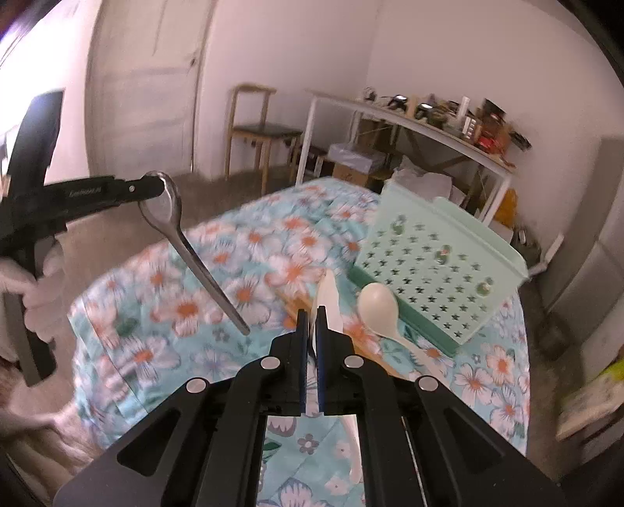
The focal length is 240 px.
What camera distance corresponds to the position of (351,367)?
0.074m

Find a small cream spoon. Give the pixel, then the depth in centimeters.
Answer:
(380, 310), 26.5 centimeters

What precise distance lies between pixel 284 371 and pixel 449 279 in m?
0.220

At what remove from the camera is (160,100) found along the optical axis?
44.38 inches

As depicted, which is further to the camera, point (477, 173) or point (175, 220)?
point (477, 173)

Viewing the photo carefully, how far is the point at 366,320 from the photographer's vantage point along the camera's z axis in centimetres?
25.5

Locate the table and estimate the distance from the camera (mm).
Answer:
[164, 351], 184 mm

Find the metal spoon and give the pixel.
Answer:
(183, 242)

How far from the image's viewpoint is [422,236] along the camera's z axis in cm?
23.4

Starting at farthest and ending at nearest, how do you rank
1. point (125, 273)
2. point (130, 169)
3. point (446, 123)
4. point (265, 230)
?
point (130, 169) → point (446, 123) → point (265, 230) → point (125, 273)

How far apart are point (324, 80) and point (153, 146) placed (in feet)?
5.093

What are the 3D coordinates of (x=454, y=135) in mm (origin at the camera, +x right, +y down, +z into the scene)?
(793, -671, 1009)

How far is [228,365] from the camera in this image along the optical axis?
0.192 m

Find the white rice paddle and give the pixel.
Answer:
[330, 308]

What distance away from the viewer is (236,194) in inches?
57.98

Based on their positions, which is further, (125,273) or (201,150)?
(201,150)

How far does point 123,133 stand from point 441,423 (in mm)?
1844

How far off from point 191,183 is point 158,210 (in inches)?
61.68

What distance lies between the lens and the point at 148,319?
20.3cm

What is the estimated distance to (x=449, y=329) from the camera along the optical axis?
0.796 ft

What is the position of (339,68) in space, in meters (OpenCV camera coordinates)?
(0.286, -1.796, 1.747)

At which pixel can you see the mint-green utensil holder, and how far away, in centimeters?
[437, 261], 23.1 centimeters
